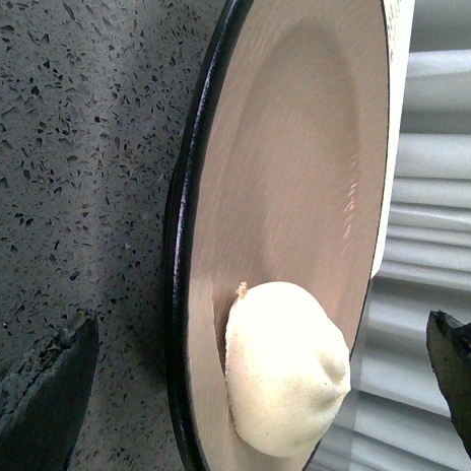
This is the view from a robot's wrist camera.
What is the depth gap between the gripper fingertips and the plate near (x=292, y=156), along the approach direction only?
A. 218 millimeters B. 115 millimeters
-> B
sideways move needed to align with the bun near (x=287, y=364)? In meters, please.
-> right by 0.012 meters
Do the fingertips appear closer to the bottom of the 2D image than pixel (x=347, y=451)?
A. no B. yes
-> A
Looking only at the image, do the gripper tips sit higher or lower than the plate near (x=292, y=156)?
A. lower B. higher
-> A
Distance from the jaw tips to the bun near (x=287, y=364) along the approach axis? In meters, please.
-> 0.012 meters
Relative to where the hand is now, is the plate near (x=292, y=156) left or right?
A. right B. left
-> A
